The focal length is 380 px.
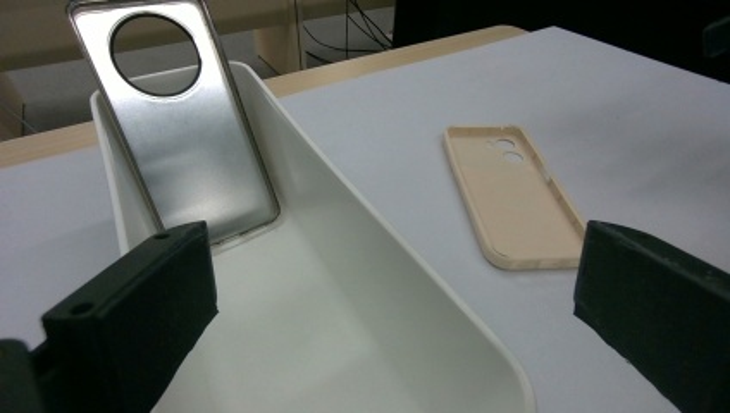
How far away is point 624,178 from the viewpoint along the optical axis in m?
0.334

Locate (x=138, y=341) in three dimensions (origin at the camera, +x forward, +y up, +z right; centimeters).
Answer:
(6.4, -2.3, -3.9)

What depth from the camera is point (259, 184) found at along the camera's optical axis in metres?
0.270

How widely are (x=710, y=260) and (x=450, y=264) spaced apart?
0.620 ft

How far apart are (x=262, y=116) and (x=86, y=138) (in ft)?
0.873

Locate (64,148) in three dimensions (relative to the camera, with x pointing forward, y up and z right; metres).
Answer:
(0.382, 0.060, -0.309)

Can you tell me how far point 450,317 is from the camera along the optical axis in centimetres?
13.3

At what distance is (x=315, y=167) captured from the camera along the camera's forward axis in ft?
0.646

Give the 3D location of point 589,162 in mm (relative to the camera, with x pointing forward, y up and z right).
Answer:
(350, 42, 212)

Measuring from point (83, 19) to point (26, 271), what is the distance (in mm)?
166

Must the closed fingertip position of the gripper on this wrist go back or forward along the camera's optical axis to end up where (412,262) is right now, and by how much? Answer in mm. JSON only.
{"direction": "forward", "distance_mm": 28}

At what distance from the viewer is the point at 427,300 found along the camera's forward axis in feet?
0.468

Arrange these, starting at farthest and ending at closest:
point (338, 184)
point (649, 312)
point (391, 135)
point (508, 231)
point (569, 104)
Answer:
point (569, 104) > point (391, 135) > point (508, 231) > point (338, 184) > point (649, 312)

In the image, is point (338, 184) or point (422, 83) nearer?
point (338, 184)

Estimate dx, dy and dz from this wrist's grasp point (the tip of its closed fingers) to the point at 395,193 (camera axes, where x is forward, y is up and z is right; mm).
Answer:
(195, 19, 15)

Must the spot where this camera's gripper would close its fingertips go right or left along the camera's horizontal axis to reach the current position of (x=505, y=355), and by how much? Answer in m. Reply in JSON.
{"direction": "right", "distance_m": 0.033}

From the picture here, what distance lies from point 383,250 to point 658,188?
0.987ft

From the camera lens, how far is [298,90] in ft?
1.612

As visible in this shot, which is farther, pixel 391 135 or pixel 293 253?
pixel 391 135

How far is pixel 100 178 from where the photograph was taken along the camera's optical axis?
31.7cm

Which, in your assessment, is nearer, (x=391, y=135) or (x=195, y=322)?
(x=195, y=322)

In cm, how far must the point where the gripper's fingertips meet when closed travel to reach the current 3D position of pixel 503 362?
5.2

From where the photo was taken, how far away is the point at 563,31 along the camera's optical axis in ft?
2.013

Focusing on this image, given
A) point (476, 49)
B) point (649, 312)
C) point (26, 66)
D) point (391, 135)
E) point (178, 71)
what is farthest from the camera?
point (26, 66)

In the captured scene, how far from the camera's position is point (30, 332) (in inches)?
8.40

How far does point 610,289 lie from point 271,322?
0.182 meters

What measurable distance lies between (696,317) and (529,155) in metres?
0.311
